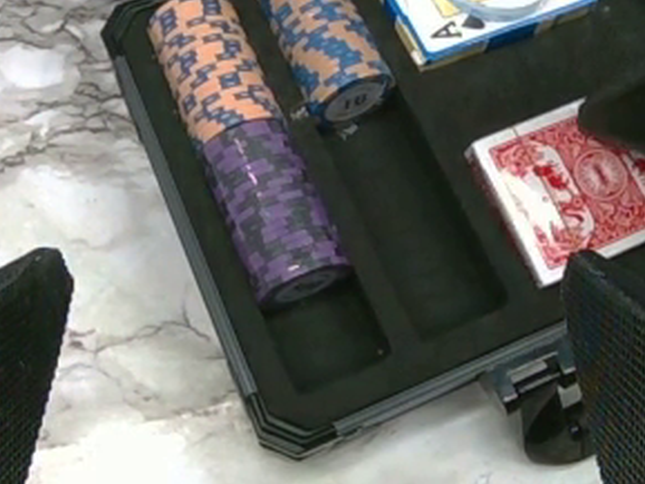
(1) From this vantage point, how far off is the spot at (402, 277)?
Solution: 368 mm
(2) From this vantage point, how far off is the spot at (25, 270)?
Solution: 136 mm
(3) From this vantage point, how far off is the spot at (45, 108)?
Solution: 422 mm
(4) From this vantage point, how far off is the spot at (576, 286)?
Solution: 140 mm
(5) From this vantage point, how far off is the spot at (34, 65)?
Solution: 428 mm
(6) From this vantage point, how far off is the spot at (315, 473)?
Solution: 379 mm
